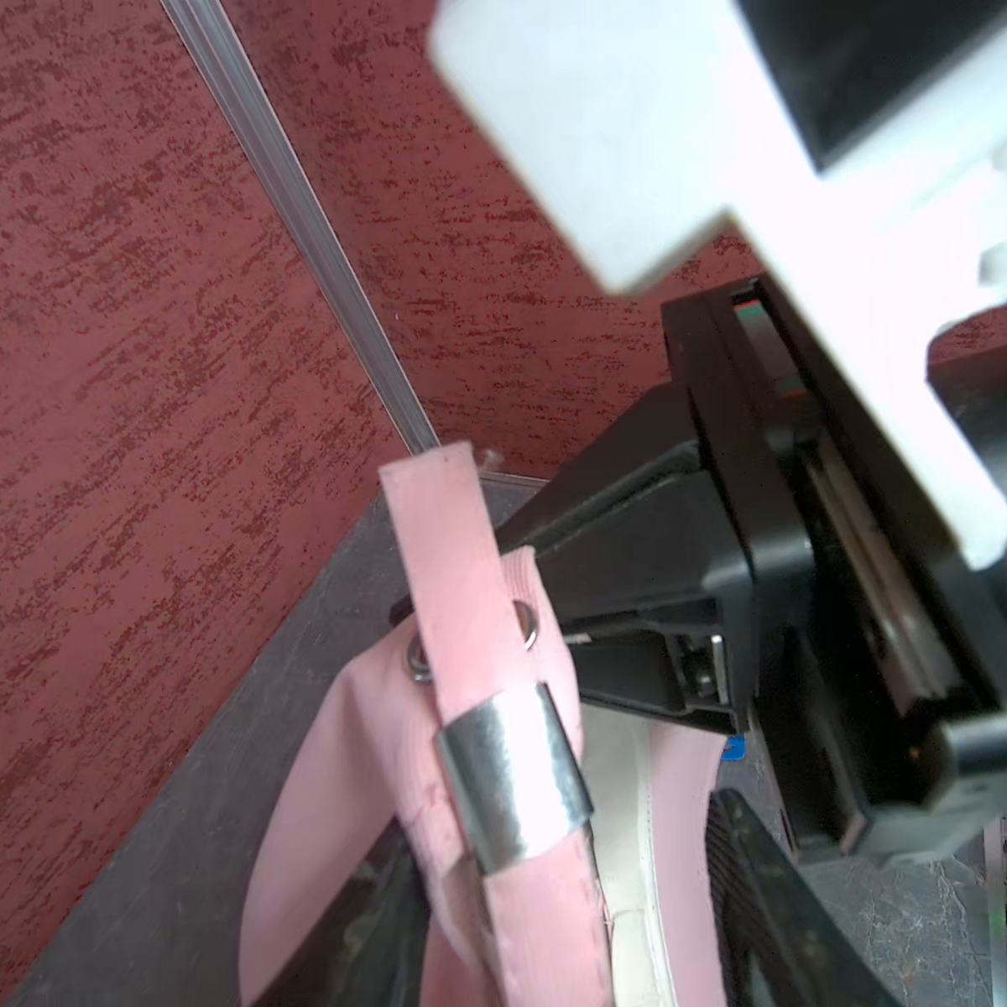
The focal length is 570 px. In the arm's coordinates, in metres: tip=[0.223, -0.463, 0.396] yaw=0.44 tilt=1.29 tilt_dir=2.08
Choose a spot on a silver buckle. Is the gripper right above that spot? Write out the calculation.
Silver buckle: pixel (513, 790)
Where the gripper would land: (571, 820)
Error right in the image ≈ -0.003 m
Error up in the image ≈ -0.002 m
Image right, in the arm's axes = (cos(yaw), sin(yaw)) = (cos(0.44), sin(0.44)) = (0.905, 0.426)
Image up, in the arm's axes = (-sin(yaw), cos(yaw)) = (-0.426, 0.905)
Move = error right × image right + error up × image up = -0.003 × (0.905, 0.426) + (-0.002) × (-0.426, 0.905) = (-0.002, -0.003) m
Goal = tip + move = (0.223, -0.463) + (-0.002, -0.003) = (0.221, -0.466) m
Distance to move = √((-0.002)² + (-0.003)²) = 0.004 m
Lined up (within 0.02 m)? 0.004 < 0.02, so yes
